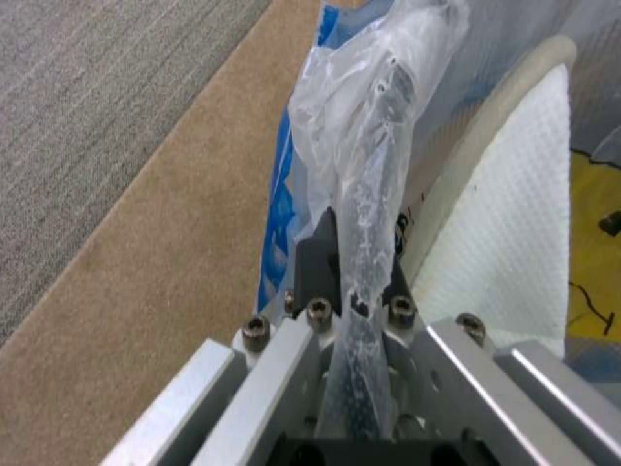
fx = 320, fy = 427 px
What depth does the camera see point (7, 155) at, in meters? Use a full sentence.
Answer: Point (7, 155) lies at roughly 0.465 m from the camera.
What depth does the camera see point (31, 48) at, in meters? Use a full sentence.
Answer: Point (31, 48) lies at roughly 0.543 m from the camera.
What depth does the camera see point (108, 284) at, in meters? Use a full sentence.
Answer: Point (108, 284) lies at roughly 0.403 m from the camera.
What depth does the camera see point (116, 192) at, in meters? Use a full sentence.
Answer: Point (116, 192) lies at roughly 0.457 m from the camera.
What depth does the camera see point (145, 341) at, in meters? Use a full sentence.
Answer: Point (145, 341) lies at roughly 0.382 m from the camera.
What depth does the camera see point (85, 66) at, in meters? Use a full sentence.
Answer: Point (85, 66) lies at roughly 0.541 m from the camera.
